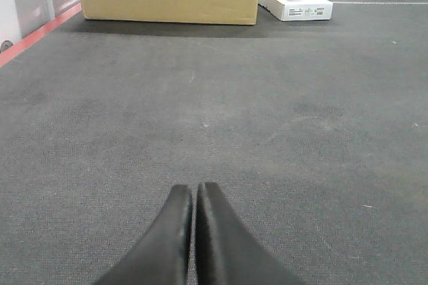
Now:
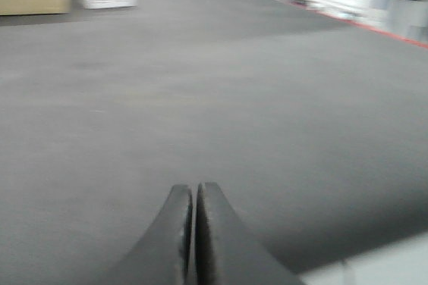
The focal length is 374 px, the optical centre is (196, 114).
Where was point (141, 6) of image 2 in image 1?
[338, 20]
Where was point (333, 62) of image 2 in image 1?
out of view
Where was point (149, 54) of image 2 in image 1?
[389, 100]
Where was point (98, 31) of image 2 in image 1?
[303, 54]
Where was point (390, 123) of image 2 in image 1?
out of view
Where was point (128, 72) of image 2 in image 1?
[375, 131]
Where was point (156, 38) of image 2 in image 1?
[387, 73]
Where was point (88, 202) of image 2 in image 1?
out of view
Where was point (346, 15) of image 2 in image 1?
out of view
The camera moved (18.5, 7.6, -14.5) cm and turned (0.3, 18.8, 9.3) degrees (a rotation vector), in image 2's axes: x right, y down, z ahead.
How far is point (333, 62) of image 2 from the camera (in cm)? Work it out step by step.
Match in image 1: out of view, so can't triangulate
Estimated depth ≈ 75.5 cm
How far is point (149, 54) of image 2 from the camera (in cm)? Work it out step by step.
Match in image 1: (389, 100)
Lens distortion: small
Without the rotation = (389, 100) rotated by (-0.3, -18.8, -9.3) degrees = (248, 85)
Disparity in x = 248 - 149 = 99 px
Pixels from centre = 248 - 196 = 52 px
Depth = (focal length * move right - pixels from centre * move ahead) / disparity = (374 * 18.5 - 52 * (-14.5)) / 99 = (6919 - (-754)) / 99 = 7673 / 99 = 77.5 cm
